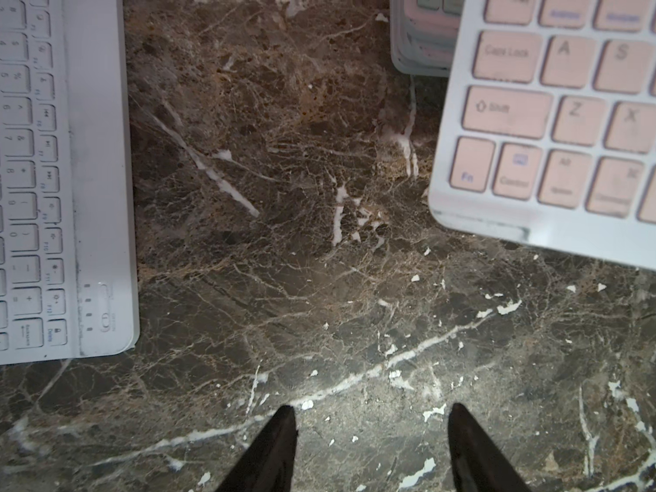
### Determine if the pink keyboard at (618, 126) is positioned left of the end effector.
no

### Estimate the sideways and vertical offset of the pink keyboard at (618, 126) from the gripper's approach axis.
8 centimeters right, then 8 centimeters up

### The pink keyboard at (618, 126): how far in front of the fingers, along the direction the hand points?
4 centimeters

